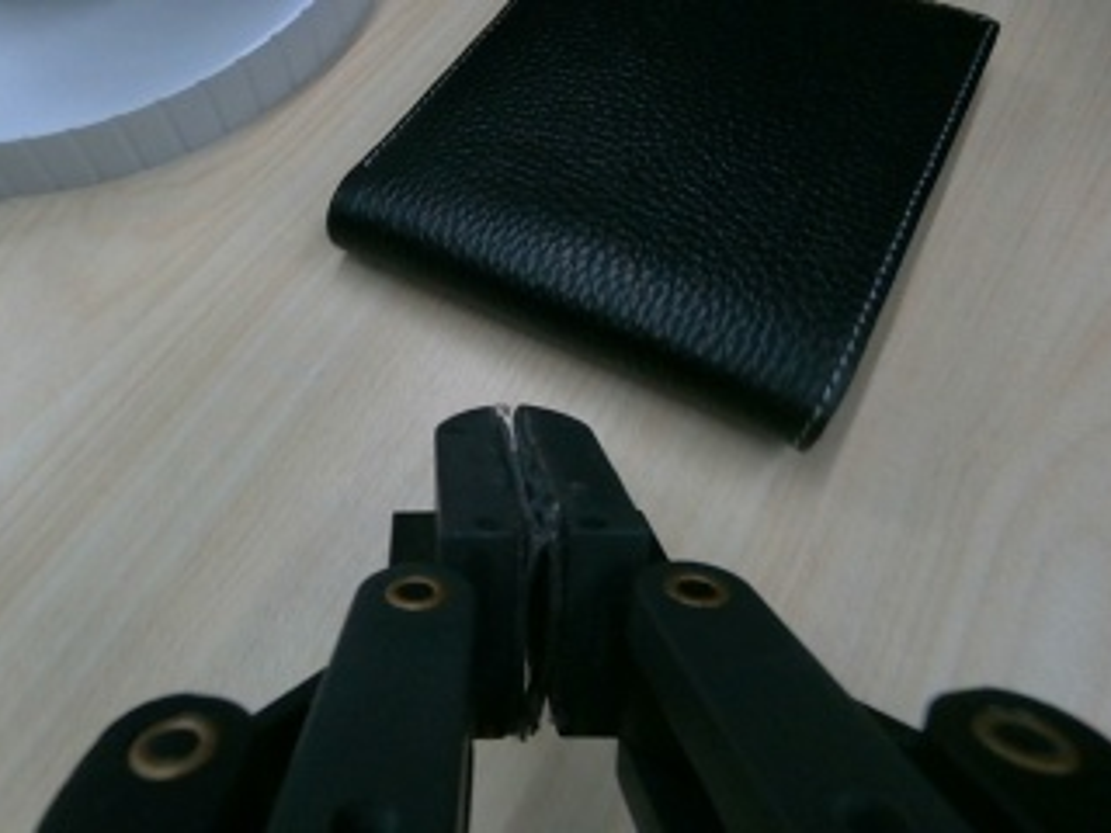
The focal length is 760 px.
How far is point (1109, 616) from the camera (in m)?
0.115
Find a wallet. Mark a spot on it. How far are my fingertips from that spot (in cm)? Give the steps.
Where the fingertips would meet: at (512, 467), depth ≈ 11.4 cm
Wallet: at (654, 175), depth ≈ 14.5 cm
Ahead = object depth - fingertip depth = 14.5 - 11.4 = 3.1 cm
Right of the fingertips ≈ 3.0 cm
Down from the fingertips ≈ -5.4 cm
Total distance = √(ahead² + right² + down²) = √(3.1² + 3.0² + (-5.4)²) = 6.9 cm
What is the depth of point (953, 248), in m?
0.147
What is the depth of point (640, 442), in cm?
13.4
